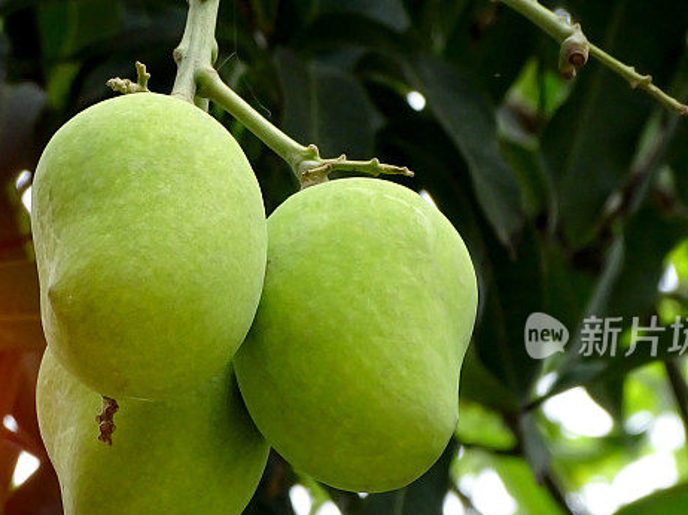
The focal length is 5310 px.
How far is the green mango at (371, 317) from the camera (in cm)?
172.4
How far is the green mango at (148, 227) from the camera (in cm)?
168.9
